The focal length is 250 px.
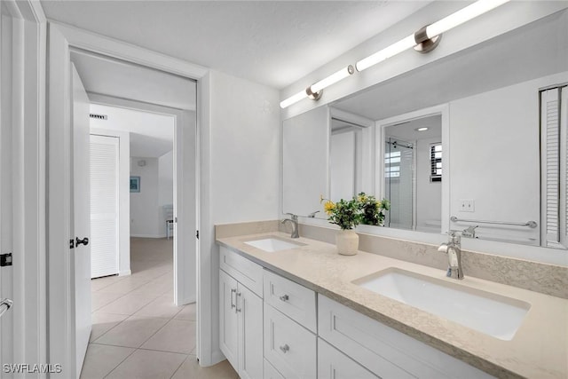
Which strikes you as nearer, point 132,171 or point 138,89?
point 138,89

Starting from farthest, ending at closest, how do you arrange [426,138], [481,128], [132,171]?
1. [132,171]
2. [426,138]
3. [481,128]

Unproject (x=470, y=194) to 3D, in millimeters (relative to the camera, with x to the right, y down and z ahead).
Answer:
(820, 23, 1092)

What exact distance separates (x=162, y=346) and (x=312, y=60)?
244 cm

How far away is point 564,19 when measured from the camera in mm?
868

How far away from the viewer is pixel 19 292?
114 centimetres

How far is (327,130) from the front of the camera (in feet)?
5.95

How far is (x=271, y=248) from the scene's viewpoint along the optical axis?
1.95 m

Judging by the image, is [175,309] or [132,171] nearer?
[175,309]

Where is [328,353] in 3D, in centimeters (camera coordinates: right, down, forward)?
(17, 62, 94)

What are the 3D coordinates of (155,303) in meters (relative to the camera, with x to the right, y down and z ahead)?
(-1.39, 1.24, 2.69)

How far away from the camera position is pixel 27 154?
1179 millimetres

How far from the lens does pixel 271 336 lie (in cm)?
126

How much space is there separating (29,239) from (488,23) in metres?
2.23

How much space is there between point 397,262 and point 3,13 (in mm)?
2158

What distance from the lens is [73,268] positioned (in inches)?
56.7

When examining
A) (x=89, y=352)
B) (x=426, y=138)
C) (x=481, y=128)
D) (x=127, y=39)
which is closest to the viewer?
(x=481, y=128)

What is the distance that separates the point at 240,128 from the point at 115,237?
2.72 metres

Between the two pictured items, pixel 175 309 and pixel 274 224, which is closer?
pixel 274 224

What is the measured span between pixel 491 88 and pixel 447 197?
0.49m

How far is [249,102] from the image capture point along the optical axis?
2.02 metres

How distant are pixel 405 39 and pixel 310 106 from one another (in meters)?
0.80

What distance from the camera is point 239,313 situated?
155cm
